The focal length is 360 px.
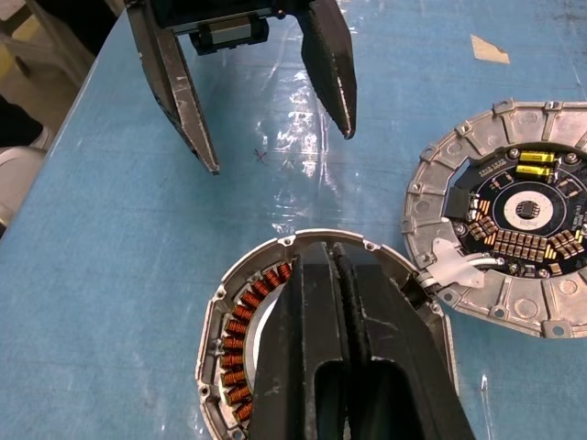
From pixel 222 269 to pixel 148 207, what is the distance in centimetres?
5.7

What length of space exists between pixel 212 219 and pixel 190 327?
0.06 m

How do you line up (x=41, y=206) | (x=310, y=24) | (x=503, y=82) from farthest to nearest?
(x=503, y=82) → (x=41, y=206) → (x=310, y=24)

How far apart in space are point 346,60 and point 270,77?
123mm

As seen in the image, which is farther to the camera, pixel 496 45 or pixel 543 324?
pixel 496 45

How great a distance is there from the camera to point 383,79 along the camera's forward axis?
257 millimetres

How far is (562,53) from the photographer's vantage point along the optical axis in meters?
0.28

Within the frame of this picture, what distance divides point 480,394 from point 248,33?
195 mm

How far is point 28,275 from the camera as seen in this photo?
18.2cm

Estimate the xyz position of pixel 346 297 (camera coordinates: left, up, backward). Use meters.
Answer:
(-0.011, -0.016, -0.072)

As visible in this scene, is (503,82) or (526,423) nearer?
(526,423)

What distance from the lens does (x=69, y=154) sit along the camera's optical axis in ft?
0.72

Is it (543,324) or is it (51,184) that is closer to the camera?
(543,324)

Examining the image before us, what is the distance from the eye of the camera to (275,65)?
0.26 metres

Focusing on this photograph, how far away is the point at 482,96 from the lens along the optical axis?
0.25m

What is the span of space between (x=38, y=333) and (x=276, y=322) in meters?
0.16

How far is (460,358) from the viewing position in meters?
0.17

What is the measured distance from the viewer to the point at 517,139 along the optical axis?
0.14 m

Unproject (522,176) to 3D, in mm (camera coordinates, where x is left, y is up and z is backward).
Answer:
(-93, 16, -144)

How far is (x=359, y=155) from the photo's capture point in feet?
0.73

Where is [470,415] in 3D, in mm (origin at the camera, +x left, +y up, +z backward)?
(-79, -87, -157)

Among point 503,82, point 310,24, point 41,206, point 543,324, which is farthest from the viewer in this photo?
point 503,82

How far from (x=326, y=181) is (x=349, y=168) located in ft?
0.06
